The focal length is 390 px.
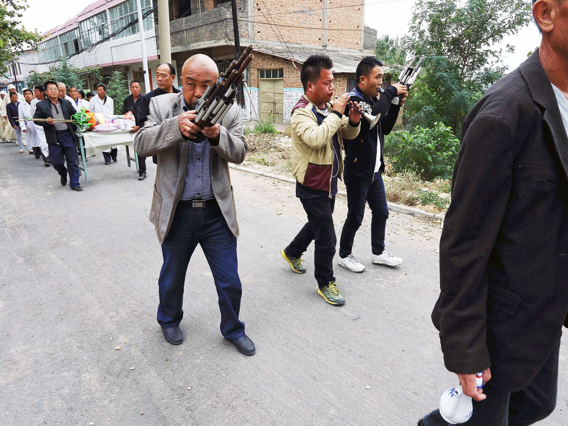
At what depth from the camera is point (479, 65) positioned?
10.1 meters

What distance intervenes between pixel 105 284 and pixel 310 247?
2.20m

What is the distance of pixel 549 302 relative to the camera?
4.04ft

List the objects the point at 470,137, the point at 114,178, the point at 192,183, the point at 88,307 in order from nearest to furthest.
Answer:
the point at 470,137, the point at 192,183, the point at 88,307, the point at 114,178

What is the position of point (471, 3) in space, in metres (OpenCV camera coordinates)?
(4.62, -5.17, 9.43)

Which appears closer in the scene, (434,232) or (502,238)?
(502,238)

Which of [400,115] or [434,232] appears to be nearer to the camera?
[434,232]

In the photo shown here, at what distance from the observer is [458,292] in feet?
4.06

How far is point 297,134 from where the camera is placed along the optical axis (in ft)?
10.7

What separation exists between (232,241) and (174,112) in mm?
980

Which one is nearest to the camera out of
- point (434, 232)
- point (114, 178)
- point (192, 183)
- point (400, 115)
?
point (192, 183)

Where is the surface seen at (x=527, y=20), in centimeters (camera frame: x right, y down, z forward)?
(599, -474, 935)

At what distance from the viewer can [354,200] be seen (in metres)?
3.76

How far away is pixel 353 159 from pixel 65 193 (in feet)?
19.3

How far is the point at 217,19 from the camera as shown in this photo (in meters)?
18.4

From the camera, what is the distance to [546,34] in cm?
118

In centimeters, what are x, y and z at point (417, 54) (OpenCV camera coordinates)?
(358, -424, 1031)

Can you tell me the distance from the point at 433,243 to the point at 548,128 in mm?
3823

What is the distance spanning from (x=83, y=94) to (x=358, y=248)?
13.4 meters

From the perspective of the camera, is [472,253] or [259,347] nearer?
[472,253]

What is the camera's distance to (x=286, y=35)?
19799 mm

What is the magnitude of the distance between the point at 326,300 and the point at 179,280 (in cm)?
132

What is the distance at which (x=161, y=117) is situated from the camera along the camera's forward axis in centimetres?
268
